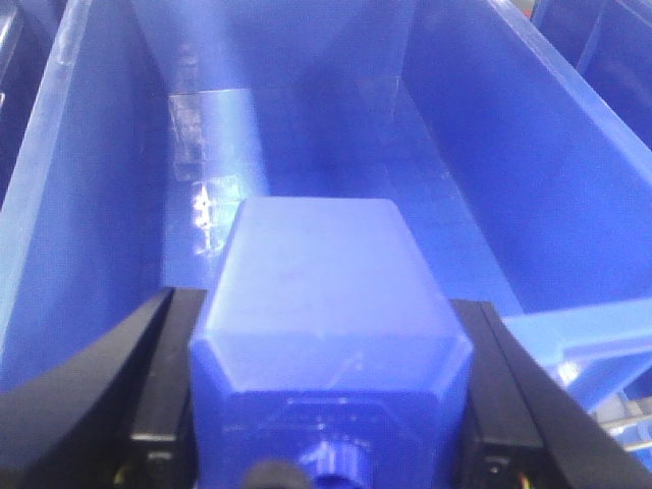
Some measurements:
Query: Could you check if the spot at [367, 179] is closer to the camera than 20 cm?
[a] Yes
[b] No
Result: [b] No
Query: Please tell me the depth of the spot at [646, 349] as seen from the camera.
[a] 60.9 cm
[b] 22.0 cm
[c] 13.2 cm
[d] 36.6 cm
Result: [b] 22.0 cm
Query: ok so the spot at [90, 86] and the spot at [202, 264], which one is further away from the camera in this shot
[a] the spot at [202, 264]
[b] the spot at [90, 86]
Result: [a] the spot at [202, 264]
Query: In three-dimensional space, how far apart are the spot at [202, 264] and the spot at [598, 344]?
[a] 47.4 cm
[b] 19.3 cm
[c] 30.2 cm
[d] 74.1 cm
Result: [c] 30.2 cm
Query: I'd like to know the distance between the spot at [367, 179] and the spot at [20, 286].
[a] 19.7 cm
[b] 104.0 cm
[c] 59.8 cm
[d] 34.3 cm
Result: [d] 34.3 cm
